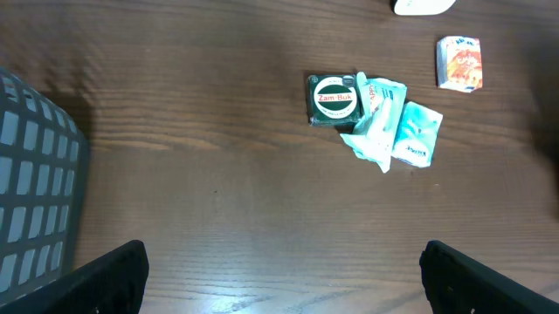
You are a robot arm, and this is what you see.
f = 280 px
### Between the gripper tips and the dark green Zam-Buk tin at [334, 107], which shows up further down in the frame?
the gripper tips

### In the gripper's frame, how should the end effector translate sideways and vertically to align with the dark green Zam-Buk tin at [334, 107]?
right 2.7 inches, then down 1.1 inches

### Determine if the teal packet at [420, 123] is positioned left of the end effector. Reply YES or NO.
NO

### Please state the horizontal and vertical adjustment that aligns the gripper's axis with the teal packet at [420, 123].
right 7.0 inches, then down 1.9 inches

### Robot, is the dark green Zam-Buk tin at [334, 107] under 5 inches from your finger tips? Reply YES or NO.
NO

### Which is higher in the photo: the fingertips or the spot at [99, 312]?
the fingertips

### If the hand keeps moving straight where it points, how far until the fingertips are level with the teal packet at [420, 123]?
10.8 inches

